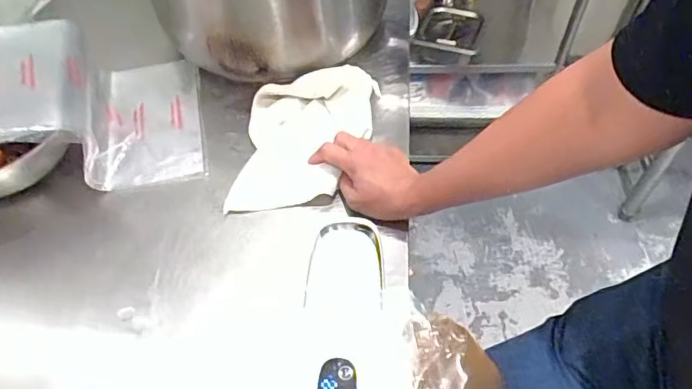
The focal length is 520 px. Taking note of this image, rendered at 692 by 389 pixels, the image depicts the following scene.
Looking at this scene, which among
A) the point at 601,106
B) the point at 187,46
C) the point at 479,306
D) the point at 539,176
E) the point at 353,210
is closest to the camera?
the point at 601,106

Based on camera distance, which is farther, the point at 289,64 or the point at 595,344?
the point at 289,64

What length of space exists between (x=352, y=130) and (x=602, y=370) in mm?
361

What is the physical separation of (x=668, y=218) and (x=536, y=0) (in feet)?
2.312

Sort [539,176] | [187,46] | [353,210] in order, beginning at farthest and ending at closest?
[187,46], [353,210], [539,176]

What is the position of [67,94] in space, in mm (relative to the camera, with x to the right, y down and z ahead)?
(-299, -107, 563)

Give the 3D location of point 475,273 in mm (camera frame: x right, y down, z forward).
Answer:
(340, 208, 1378)

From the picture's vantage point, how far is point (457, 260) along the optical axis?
1.404 meters

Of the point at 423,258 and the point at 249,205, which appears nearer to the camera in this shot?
the point at 249,205

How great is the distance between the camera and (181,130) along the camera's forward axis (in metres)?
0.651

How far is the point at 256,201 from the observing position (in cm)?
58.4

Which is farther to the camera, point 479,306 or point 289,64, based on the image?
point 479,306

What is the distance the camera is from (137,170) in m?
0.610

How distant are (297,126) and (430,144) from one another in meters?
1.014

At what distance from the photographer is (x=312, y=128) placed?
0.643 meters

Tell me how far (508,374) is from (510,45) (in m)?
1.147

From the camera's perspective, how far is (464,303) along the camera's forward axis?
1.320m

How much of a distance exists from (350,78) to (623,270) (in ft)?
3.434

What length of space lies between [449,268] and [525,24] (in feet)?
2.266

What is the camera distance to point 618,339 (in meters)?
0.430

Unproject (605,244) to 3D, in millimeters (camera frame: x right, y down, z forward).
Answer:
(696, 134, 1408)

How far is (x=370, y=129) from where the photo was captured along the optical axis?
2.059ft

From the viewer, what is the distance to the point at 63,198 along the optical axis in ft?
1.935
